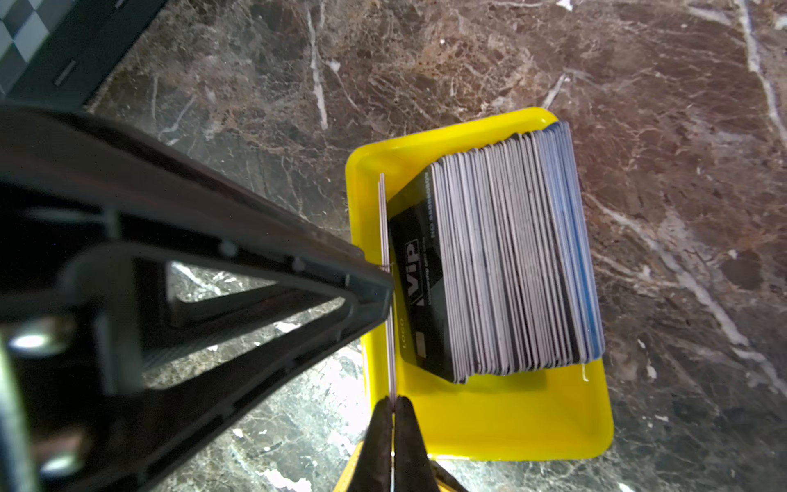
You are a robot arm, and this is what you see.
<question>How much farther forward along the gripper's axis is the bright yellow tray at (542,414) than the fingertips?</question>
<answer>1.8 centimeters</answer>
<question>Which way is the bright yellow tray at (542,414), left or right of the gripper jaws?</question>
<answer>Right</answer>
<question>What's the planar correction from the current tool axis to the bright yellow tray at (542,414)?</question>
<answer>6.9 centimeters to the right and 2.7 centimeters down</answer>
